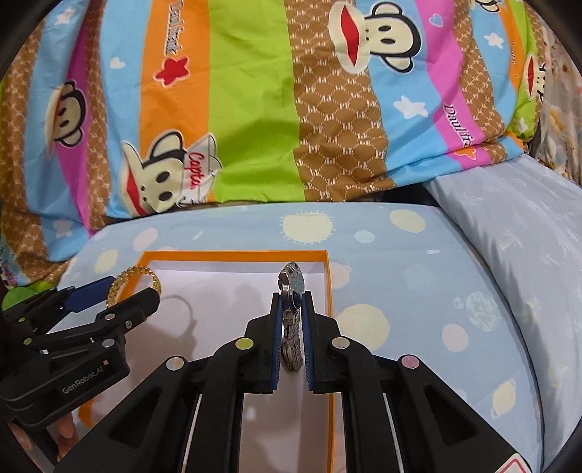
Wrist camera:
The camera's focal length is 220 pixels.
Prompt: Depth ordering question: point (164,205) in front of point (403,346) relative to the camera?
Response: Nope.

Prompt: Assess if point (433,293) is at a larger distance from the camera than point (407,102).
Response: Nope.

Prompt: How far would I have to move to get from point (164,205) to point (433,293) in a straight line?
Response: 41.6 centimeters.

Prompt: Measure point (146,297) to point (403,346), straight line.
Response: 20.1 centimeters.

